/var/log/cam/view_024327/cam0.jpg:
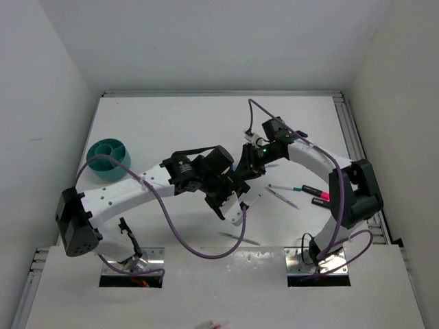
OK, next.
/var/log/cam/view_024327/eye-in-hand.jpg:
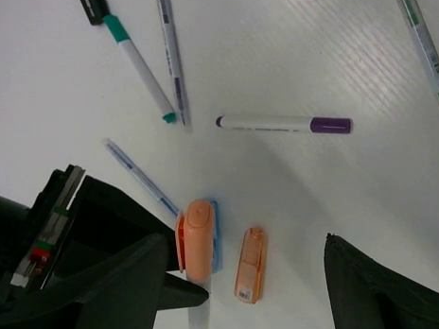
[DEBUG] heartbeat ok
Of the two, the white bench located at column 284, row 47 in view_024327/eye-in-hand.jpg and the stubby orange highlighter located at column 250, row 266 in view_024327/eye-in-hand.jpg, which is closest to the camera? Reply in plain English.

The white bench.

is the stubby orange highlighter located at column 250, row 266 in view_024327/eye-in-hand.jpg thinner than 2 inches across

Yes.

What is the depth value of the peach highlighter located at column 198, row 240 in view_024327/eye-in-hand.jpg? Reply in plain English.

Approximately 7 inches.

